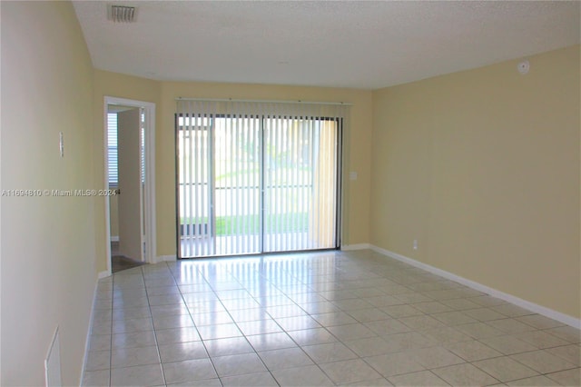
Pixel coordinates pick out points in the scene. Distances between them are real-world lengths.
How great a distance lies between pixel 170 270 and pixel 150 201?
3.31 feet

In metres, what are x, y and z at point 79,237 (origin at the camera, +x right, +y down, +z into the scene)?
(-1.50, 0.31, 3.31)

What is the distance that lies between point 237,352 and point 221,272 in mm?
2391

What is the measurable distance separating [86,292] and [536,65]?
4.51 m

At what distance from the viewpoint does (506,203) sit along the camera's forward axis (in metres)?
4.77

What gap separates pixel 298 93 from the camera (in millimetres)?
6875

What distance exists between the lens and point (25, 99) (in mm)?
1560

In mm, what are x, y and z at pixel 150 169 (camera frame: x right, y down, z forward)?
(-1890, -324, 6262)

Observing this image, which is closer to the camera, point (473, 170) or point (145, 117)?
point (473, 170)

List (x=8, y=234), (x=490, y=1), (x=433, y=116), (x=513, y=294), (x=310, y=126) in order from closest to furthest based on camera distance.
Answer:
(x=8, y=234) → (x=490, y=1) → (x=513, y=294) → (x=433, y=116) → (x=310, y=126)

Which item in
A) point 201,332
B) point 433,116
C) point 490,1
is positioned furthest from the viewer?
point 433,116

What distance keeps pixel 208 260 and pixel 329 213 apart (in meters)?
1.99

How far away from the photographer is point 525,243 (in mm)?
4570

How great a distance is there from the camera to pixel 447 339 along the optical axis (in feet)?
12.6

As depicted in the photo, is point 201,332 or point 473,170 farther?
point 473,170

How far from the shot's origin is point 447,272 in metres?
5.70

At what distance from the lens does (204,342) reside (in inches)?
147

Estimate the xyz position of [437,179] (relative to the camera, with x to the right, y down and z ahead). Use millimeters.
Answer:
(1836, -176, 5820)

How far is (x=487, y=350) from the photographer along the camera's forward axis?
3637mm

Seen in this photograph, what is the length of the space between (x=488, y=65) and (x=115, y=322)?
452 centimetres

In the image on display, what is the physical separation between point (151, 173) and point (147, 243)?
38.5 inches

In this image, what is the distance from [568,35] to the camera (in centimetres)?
373

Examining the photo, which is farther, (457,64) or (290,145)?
(290,145)
